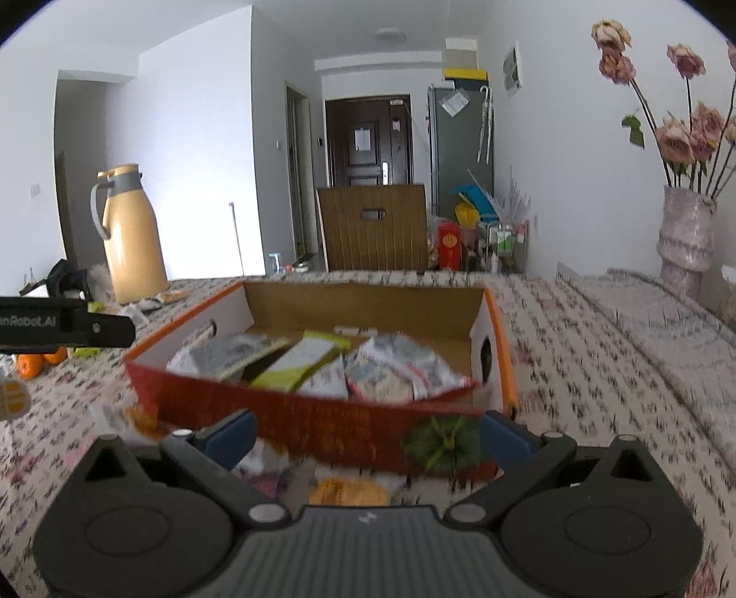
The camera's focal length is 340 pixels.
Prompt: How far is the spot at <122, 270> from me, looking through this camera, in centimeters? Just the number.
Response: 59.5

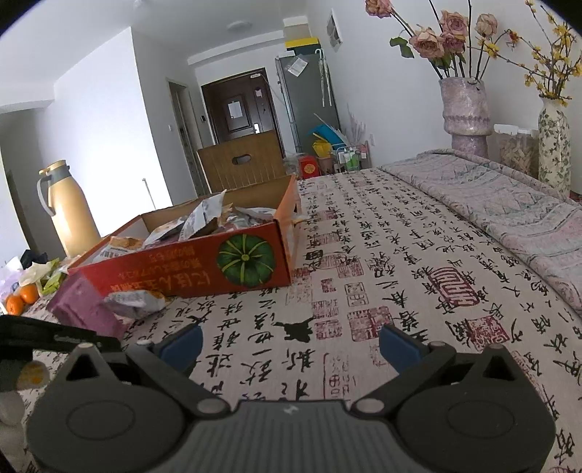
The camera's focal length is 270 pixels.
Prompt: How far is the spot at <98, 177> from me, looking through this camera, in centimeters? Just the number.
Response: 248.3

